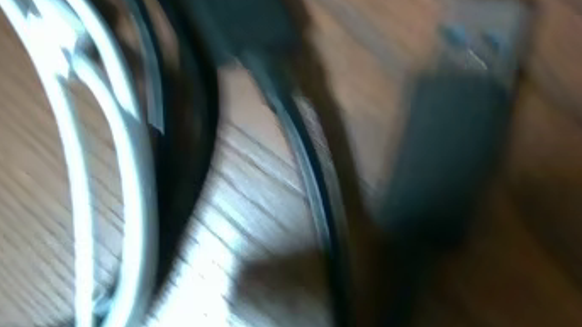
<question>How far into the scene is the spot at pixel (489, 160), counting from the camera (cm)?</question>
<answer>Around 9.9 cm</answer>
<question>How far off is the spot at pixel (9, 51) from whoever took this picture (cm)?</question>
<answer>Around 12.7 cm</answer>
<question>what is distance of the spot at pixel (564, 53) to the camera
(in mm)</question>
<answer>Around 96 mm</answer>
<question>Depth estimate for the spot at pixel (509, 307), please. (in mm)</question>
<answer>Around 100 mm</answer>
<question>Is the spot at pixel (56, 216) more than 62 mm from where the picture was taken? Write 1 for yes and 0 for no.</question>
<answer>1</answer>
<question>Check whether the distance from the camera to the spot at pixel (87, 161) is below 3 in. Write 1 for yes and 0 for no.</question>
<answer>0</answer>
